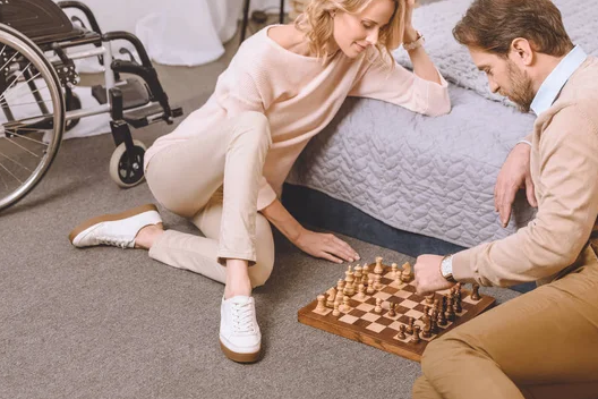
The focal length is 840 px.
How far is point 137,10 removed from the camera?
4.02 m

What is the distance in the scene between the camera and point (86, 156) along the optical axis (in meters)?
2.93

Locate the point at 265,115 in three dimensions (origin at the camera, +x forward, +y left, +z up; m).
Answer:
(2.06, 0.08, 0.21)

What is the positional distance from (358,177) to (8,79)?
1134 millimetres

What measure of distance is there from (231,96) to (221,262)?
1.30 feet

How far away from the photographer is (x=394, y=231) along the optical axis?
7.16 ft

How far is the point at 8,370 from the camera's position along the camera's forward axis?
70.3 inches

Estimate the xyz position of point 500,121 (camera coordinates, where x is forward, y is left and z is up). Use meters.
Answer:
(2.02, -0.48, 0.19)

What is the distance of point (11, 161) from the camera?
2.88 m

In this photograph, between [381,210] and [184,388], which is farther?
[381,210]

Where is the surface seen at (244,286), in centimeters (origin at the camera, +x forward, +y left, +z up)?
(185, 12, -19)

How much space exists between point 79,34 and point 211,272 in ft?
3.23

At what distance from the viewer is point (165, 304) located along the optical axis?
2015 millimetres

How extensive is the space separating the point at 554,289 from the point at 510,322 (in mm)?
107

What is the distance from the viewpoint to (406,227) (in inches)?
83.6

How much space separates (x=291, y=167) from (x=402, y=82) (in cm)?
38

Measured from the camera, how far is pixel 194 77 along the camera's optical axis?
3797mm

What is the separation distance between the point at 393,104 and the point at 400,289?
50 cm

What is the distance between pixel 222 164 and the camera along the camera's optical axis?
6.46ft

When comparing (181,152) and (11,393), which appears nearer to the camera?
(11,393)

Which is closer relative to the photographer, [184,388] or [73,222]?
[184,388]

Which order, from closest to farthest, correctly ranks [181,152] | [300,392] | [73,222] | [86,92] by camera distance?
[300,392] → [181,152] → [73,222] → [86,92]

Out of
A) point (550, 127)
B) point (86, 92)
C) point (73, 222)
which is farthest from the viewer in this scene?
point (86, 92)
